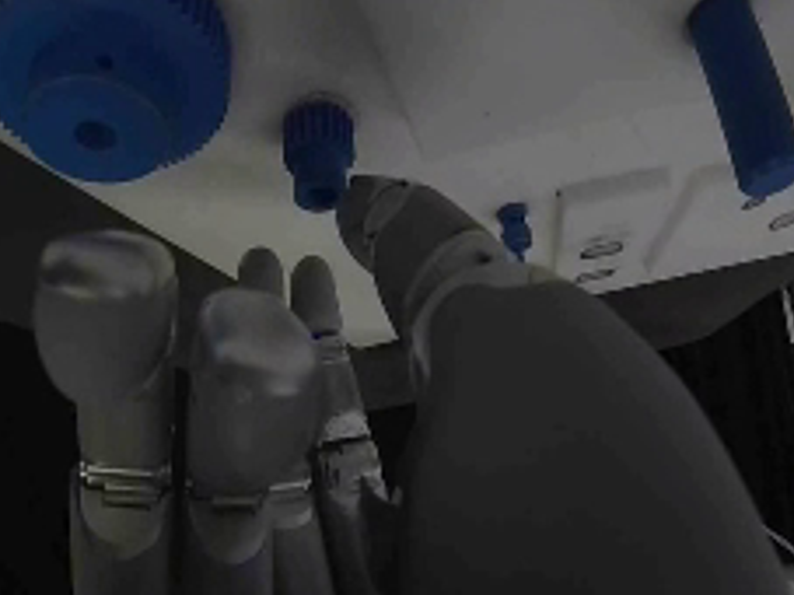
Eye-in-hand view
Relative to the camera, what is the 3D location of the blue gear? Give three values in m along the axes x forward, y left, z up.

0.072, 0.064, 0.048

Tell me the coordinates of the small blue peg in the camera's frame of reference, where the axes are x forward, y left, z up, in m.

0.123, 0.028, 0.045

